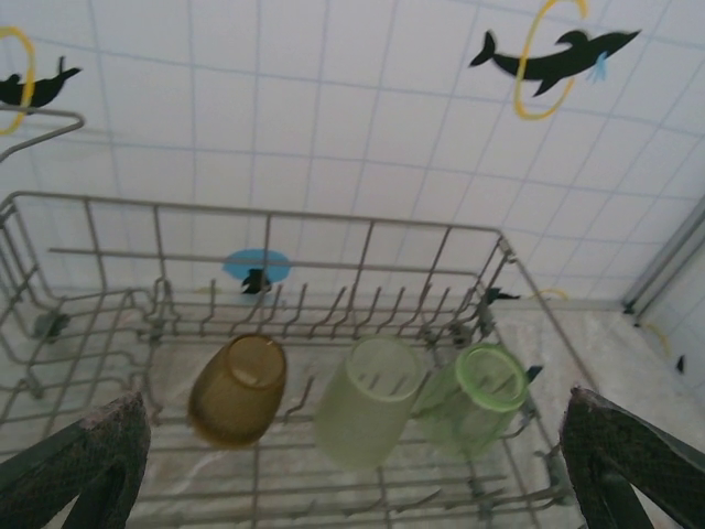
Q1. If a robot told to pick up whichever of the amber cup or the pale translucent green plastic tumbler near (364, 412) is on the right grabbed the wrong one, which did it grab?
A1. the amber cup

Q2. Quick one: tapping the pale translucent green plastic tumbler to move it farther from the amber cup. right or left side, as seen in the image?
A2. left

